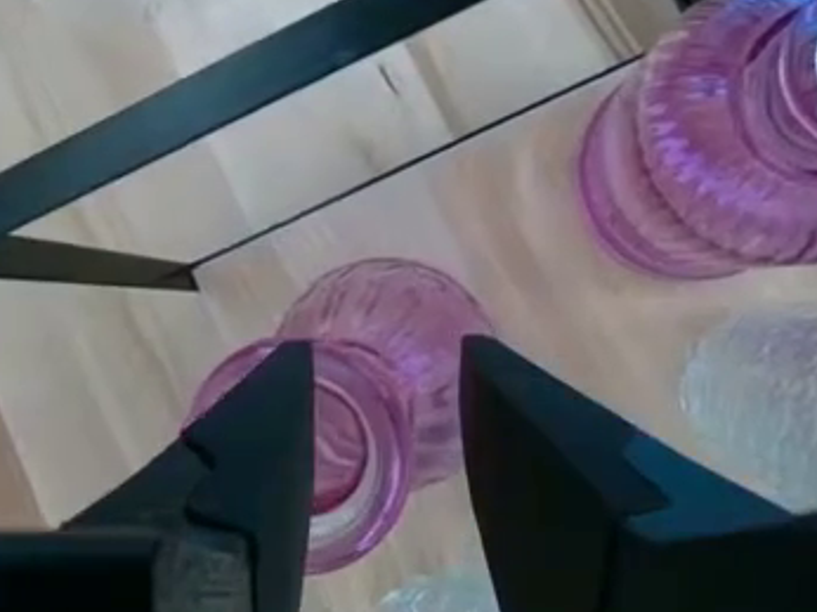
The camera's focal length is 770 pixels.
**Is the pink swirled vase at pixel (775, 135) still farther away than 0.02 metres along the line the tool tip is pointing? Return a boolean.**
True

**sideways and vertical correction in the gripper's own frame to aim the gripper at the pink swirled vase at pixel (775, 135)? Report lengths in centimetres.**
right: 7.1 and up: 2.6

